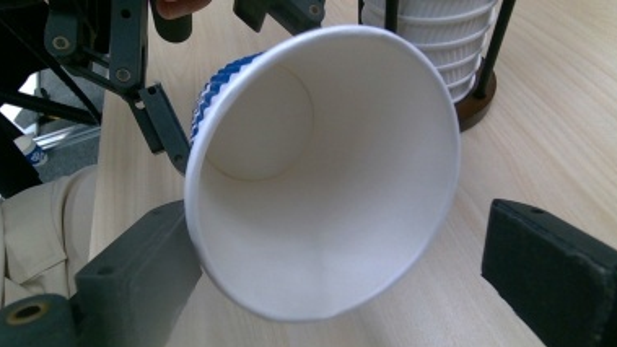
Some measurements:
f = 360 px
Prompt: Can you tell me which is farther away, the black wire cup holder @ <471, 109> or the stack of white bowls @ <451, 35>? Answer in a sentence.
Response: It would be the black wire cup holder.

